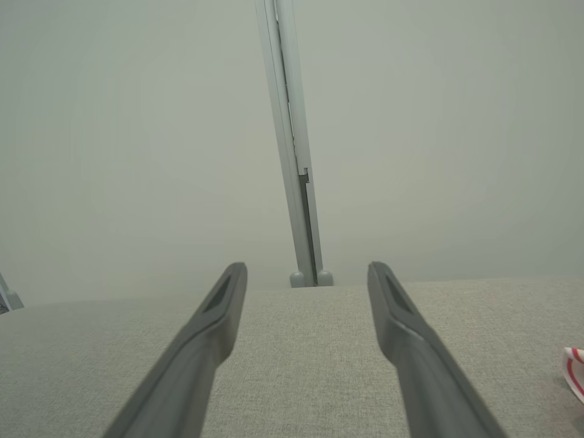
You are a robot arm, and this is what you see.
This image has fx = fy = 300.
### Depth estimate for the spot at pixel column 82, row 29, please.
About 695mm.

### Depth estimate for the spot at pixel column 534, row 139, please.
About 592mm.

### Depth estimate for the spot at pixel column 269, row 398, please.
About 240mm.

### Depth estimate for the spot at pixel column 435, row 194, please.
About 660mm.

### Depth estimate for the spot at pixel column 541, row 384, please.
About 215mm.

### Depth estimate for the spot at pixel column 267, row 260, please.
About 785mm.

